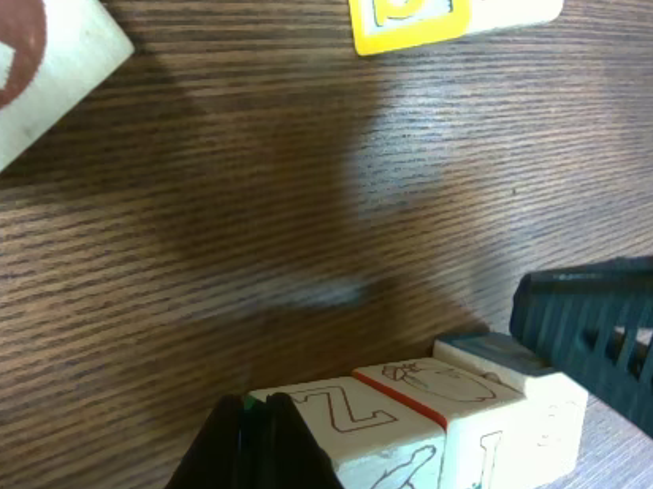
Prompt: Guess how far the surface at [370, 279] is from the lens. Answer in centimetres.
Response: about 13.1cm

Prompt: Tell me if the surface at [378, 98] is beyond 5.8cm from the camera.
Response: yes

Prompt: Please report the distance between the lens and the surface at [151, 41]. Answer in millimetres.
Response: about 87mm

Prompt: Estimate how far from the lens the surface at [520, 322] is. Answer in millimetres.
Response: about 136mm

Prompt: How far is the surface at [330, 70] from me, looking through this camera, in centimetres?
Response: about 11.2cm

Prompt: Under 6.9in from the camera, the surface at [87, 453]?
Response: yes

